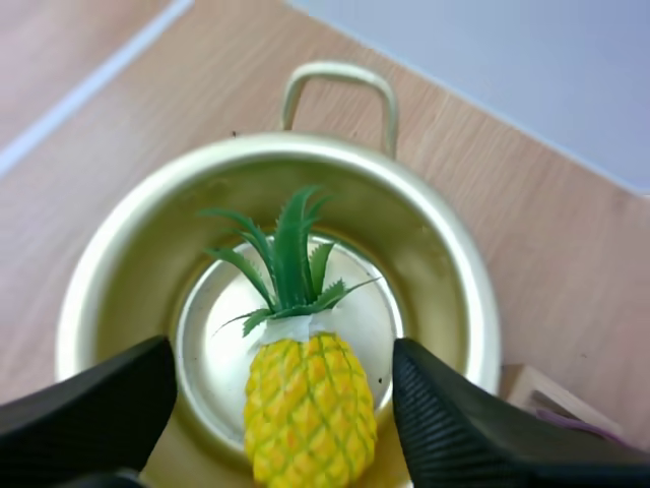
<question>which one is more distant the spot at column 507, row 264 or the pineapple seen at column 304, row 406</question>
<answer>spot at column 507, row 264</answer>
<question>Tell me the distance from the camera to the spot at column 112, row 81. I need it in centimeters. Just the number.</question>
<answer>24.8</answer>
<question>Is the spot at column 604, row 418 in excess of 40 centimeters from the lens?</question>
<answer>no</answer>
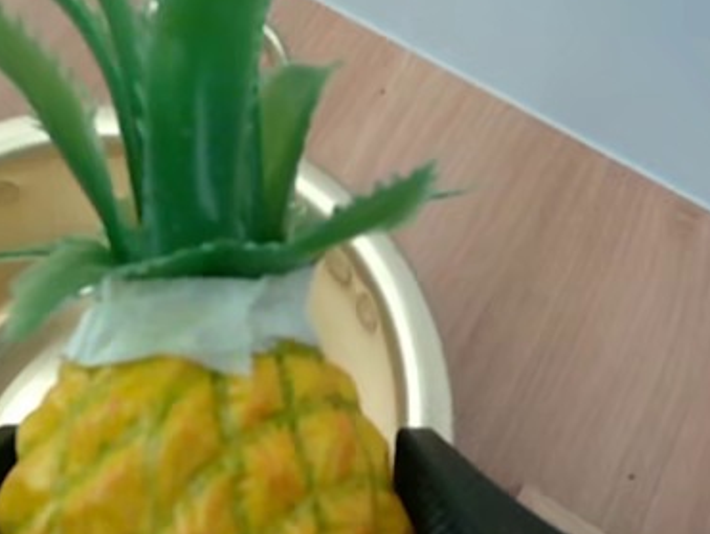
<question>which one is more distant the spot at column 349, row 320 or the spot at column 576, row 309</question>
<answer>spot at column 576, row 309</answer>
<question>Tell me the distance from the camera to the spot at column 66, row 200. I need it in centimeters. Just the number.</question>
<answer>20.4</answer>
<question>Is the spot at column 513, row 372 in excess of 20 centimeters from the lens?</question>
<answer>yes</answer>
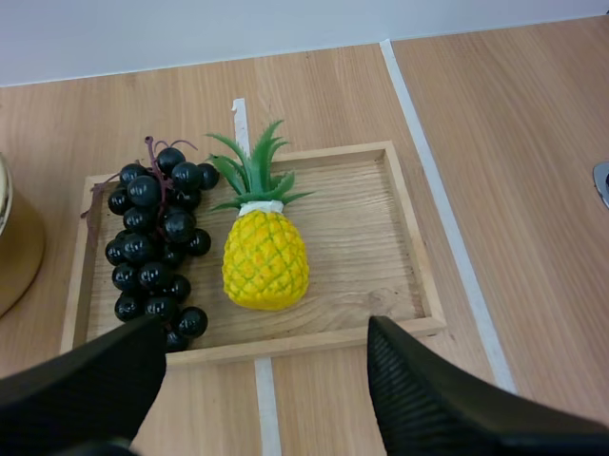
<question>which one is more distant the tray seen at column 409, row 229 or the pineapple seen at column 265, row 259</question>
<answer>tray</answer>
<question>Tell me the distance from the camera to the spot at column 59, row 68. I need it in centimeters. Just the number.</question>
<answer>37.8</answer>
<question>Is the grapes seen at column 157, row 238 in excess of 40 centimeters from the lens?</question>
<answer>no</answer>
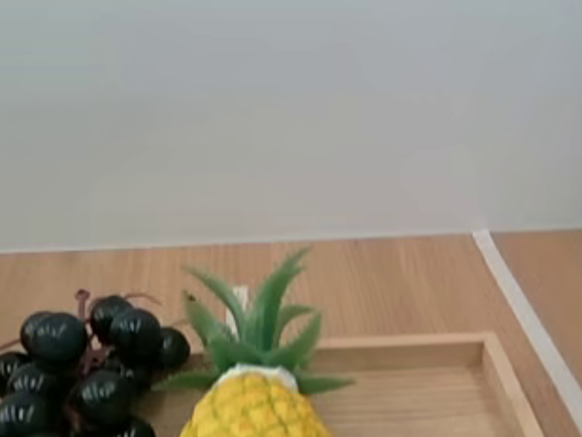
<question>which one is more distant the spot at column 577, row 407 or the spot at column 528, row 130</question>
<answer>spot at column 528, row 130</answer>
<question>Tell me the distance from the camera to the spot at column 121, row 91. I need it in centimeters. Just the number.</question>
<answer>45.4</answer>
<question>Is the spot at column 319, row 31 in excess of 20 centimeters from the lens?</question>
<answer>yes</answer>
